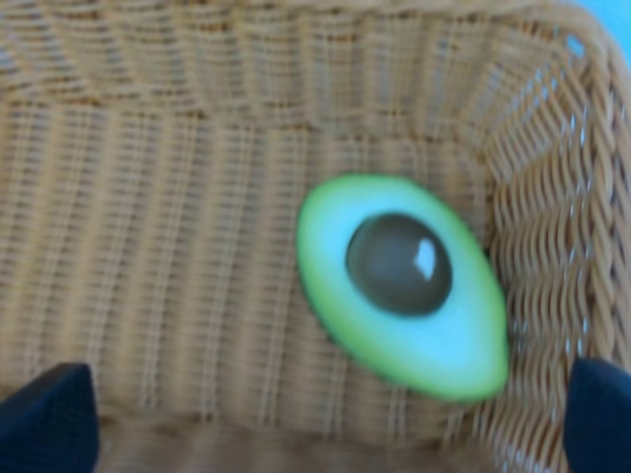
**Question:** Does the basket at [172, 128] lie on the left-hand or right-hand side of the gripper?
**Answer:** left

**Question:** Which direction, up or down in its own view, must the hand go to point right at the basket at [172, 128]?
**Answer:** up

**Question:** distance from camera to the basket at [172, 128]?
**Answer:** 10.1 inches

